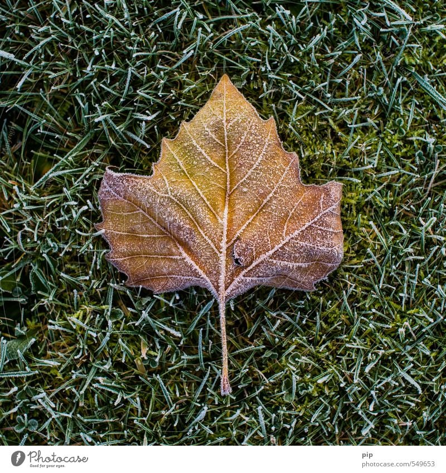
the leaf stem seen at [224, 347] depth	14.2 in
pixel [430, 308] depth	15.4 in
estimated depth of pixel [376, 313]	15.3 in
